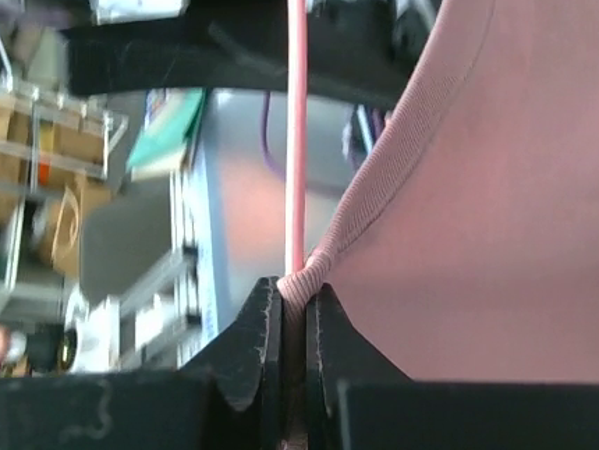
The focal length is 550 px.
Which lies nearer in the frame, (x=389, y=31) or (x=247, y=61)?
(x=247, y=61)

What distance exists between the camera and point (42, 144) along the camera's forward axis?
3.882 metres

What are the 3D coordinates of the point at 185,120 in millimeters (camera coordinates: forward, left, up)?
(959, 199, 183)

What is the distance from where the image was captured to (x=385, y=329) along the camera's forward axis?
16.5 centimetres

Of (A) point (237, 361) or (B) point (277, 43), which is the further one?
(B) point (277, 43)

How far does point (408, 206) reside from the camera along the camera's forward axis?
16.6 cm

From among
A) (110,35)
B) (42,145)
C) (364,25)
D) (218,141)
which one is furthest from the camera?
(42,145)

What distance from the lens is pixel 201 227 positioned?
892 millimetres

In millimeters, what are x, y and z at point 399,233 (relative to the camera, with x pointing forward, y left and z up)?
(163, -30, -2)

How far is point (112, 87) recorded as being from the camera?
0.181 m

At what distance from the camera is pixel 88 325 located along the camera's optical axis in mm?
1084

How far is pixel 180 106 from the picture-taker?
99.2 centimetres

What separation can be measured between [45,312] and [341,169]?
11.480ft

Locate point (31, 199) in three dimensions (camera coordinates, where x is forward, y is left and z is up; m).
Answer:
(3.770, 1.845, 0.173)

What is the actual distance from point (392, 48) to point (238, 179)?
376 millimetres

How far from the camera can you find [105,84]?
179 millimetres

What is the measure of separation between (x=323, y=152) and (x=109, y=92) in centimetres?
50.3

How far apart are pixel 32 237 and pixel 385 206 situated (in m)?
4.020

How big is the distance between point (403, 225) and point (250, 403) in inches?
4.22

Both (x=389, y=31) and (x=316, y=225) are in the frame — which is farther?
(x=316, y=225)

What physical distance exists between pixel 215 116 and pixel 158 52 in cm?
77.3

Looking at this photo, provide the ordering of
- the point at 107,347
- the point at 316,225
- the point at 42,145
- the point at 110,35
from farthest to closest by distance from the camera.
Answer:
1. the point at 42,145
2. the point at 107,347
3. the point at 316,225
4. the point at 110,35

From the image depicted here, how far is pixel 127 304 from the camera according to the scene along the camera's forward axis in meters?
1.010
